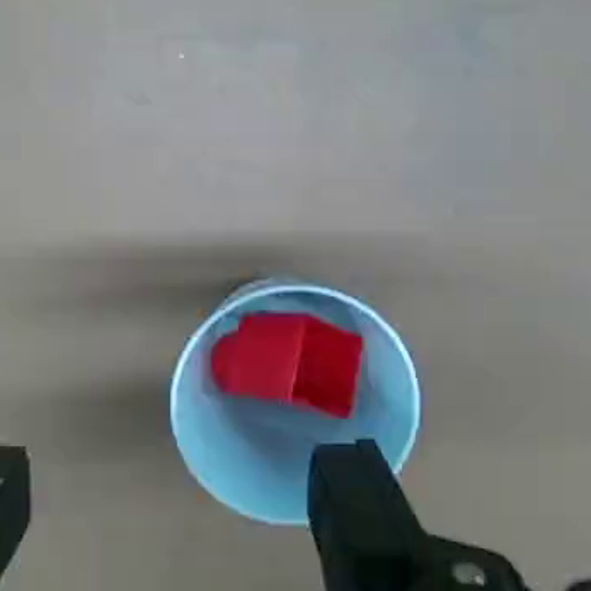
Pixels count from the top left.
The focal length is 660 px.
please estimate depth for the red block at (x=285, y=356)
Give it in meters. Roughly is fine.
0.23m.
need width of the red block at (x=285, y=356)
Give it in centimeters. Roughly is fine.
3cm.
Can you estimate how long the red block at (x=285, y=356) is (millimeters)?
57mm.
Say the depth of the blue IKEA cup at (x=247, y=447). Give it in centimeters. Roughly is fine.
24cm.
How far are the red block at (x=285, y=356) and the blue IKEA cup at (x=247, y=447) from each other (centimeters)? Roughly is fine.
4cm.
